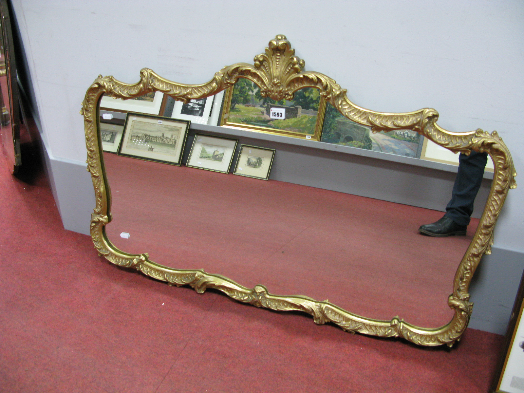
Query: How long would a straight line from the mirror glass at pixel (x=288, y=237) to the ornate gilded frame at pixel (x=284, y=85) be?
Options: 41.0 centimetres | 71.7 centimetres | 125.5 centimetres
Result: 41.0 centimetres
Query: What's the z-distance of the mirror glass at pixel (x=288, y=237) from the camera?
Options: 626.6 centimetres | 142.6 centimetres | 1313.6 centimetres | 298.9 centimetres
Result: 142.6 centimetres
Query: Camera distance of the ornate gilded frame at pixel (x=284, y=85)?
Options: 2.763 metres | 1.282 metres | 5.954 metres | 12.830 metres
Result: 1.282 metres
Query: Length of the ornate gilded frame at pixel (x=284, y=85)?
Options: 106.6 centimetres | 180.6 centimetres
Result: 106.6 centimetres
